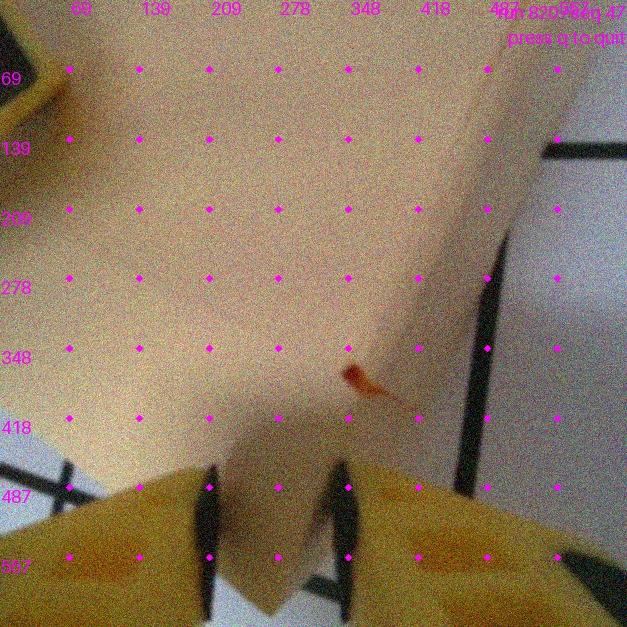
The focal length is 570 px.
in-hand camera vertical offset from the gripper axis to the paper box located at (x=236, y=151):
5 centimeters up
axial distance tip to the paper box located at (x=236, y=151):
4 centimeters
